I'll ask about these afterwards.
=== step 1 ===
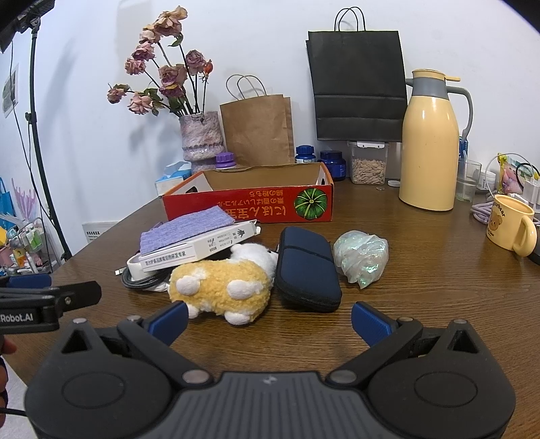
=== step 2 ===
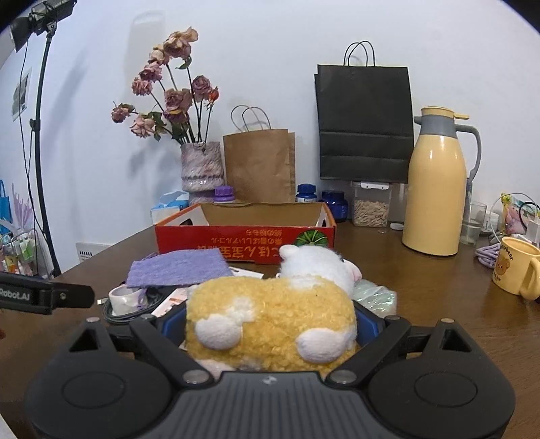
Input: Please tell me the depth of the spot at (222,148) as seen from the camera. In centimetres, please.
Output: About 75 centimeters.
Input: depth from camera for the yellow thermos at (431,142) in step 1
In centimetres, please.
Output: Approximately 40 centimeters.
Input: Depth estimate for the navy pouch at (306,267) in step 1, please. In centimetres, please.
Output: Approximately 26 centimeters.
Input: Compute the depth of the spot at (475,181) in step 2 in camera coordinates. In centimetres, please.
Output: It's about 60 centimeters away.
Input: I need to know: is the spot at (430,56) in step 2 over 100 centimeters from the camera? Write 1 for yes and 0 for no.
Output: 0
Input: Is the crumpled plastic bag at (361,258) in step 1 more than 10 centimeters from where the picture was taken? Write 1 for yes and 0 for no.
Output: 1
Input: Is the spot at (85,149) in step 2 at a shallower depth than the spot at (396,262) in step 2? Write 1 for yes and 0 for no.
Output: 0
